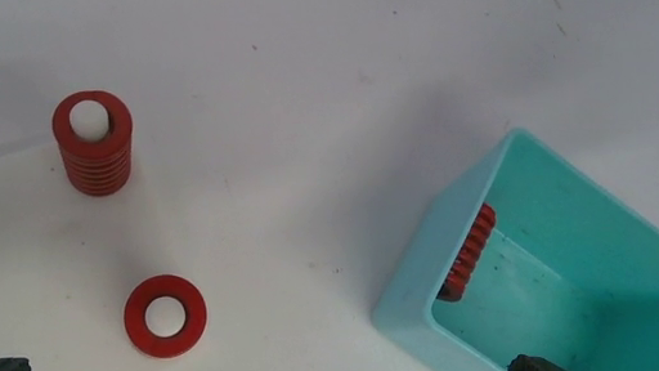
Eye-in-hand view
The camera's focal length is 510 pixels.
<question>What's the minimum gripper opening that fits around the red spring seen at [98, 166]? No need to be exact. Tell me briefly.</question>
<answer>About 1 inch across.</answer>
